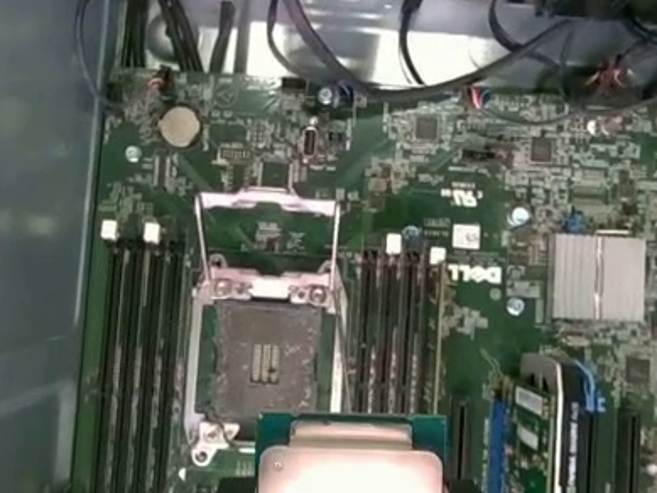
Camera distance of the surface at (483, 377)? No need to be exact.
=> approximately 33 cm
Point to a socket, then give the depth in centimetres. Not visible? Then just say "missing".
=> (260, 357), 32 cm
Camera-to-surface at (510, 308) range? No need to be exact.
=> approximately 33 cm
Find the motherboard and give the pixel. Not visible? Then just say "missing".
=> (483, 183)
